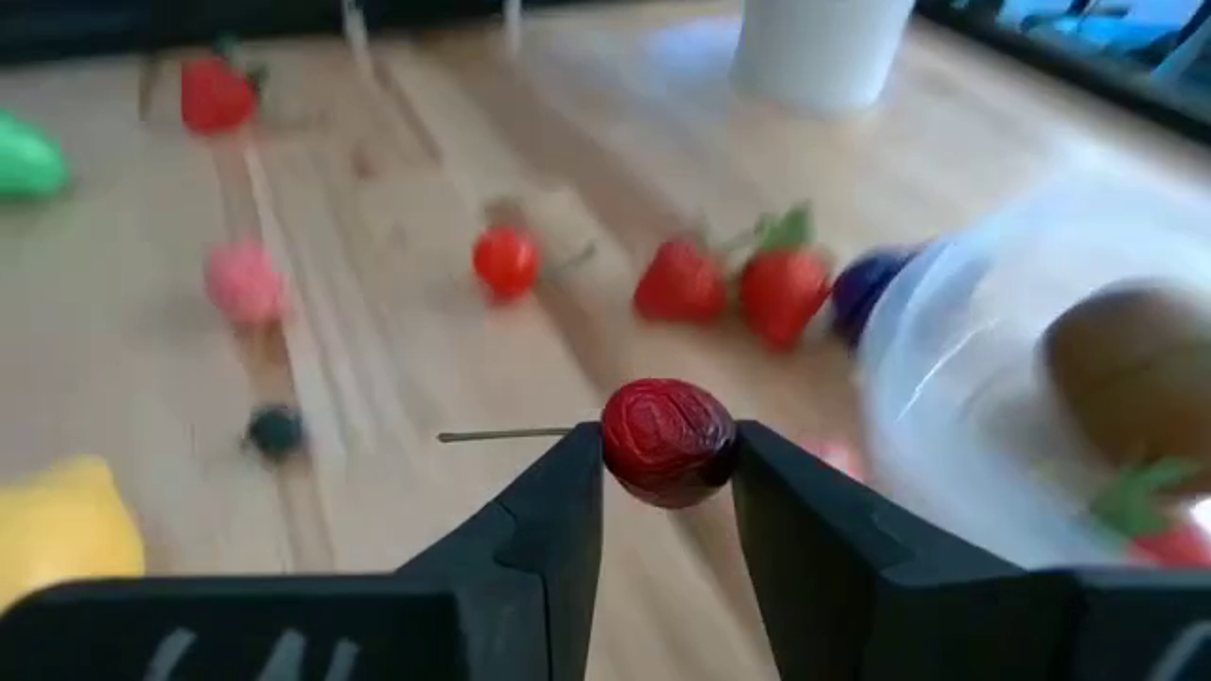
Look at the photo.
In reality, the small dark red cherry is 2 cm wide.
From the viewpoint of this photo, the dark berry is 18 cm away.
A string stretched from the dark berry @ (279, 434) to the small dark red cherry @ (666, 439) would measure 13 cm.
